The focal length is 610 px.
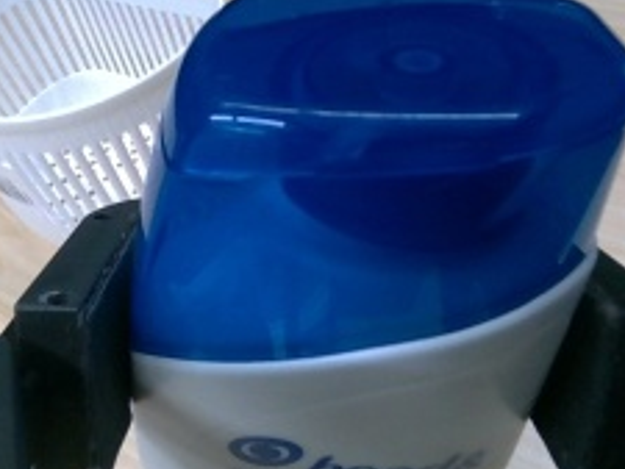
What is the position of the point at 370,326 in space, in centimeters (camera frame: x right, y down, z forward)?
(0.6, 1.0, 6.6)

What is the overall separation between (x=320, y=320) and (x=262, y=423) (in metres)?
0.02

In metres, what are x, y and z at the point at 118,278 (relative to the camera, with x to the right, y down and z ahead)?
(-0.025, 0.006, 0.077)

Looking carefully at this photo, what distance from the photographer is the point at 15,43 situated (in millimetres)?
314

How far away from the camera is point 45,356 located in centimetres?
6.7

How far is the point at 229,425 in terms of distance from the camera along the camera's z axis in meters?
0.07

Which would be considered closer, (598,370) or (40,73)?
(598,370)

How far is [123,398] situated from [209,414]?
0.01 meters

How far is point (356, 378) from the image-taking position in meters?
0.07

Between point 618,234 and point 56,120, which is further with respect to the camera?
point 618,234

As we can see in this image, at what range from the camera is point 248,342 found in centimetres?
6.8

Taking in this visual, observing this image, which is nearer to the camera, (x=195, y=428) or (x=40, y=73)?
(x=195, y=428)

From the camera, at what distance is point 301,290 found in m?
0.07

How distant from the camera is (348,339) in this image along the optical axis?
66mm

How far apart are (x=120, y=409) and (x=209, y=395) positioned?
0.051 feet

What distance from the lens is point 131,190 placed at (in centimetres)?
25.2

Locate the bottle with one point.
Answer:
(376,215)

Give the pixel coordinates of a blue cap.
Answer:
(393, 142)

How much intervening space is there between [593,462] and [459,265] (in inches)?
1.35
